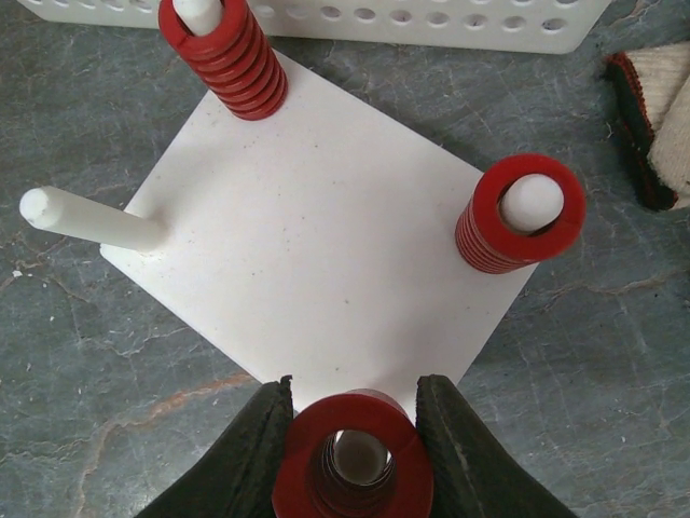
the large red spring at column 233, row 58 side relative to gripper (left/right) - Left.
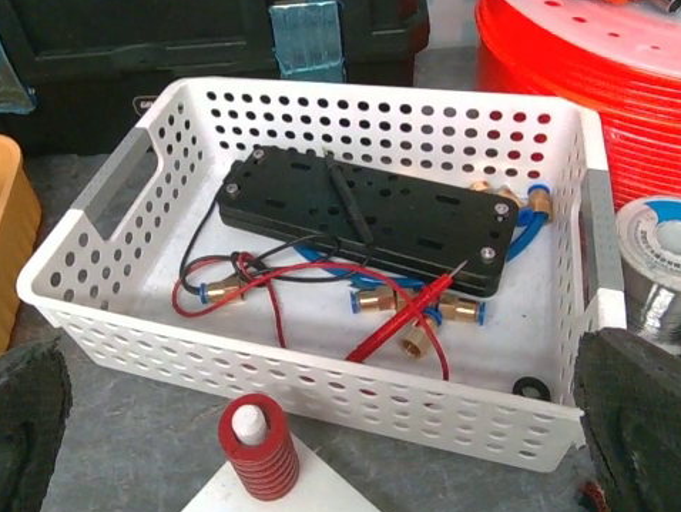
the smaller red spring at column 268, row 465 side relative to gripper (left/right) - Left.
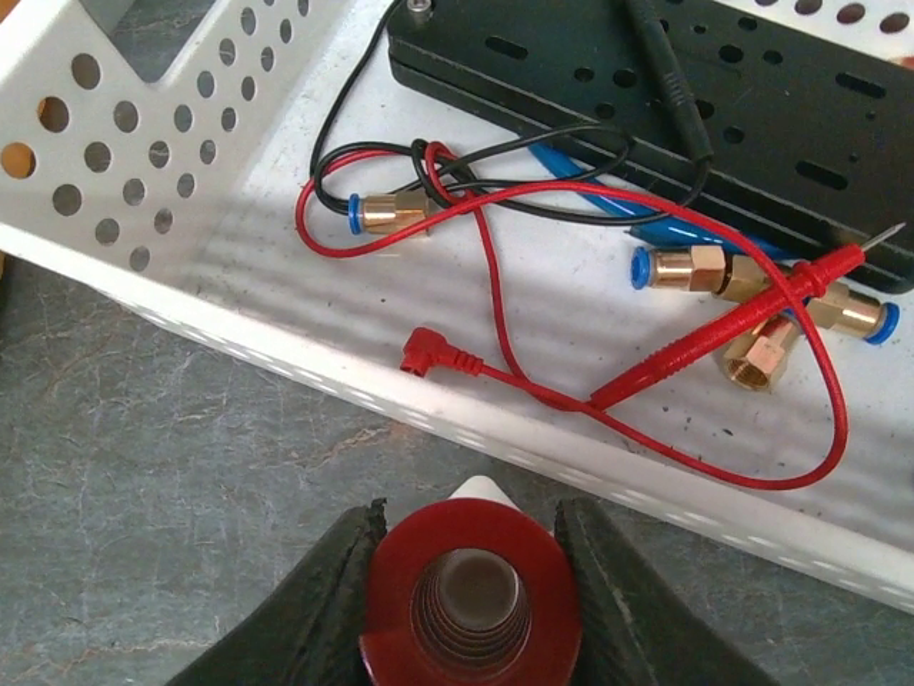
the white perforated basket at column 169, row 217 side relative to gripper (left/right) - Left.
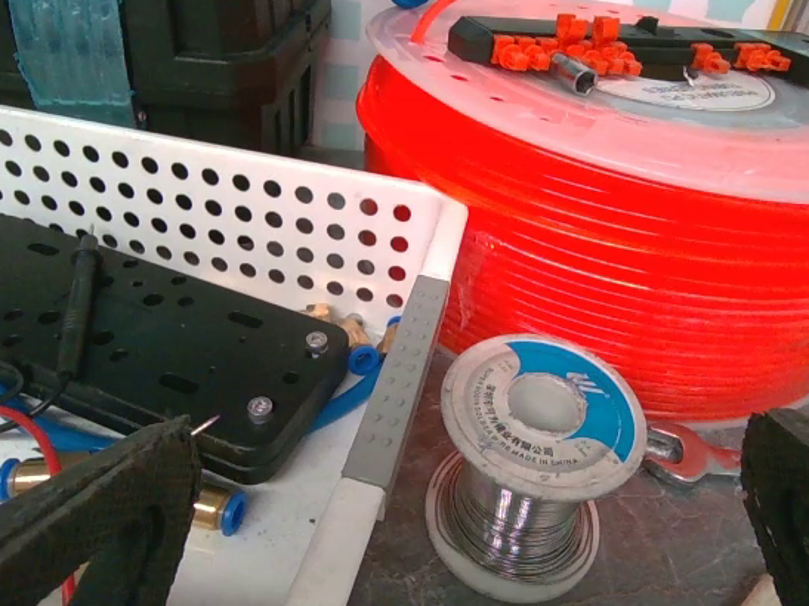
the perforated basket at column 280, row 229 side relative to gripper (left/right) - Left.
